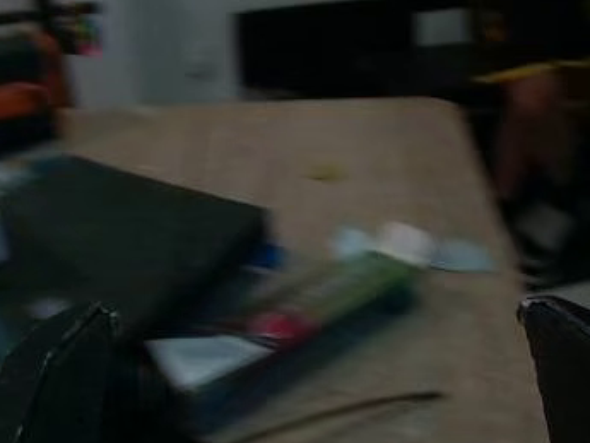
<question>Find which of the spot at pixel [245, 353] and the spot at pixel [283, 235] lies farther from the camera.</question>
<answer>That would be the spot at pixel [283, 235].</answer>
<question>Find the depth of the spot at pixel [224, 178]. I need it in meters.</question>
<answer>About 0.549 m from the camera.</answer>
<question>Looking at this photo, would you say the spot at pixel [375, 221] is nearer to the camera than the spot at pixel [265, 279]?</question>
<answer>no</answer>
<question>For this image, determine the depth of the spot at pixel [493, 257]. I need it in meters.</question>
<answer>The depth is 0.436 m.</answer>
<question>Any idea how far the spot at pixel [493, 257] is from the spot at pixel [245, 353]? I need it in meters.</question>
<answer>Around 0.189 m.</answer>
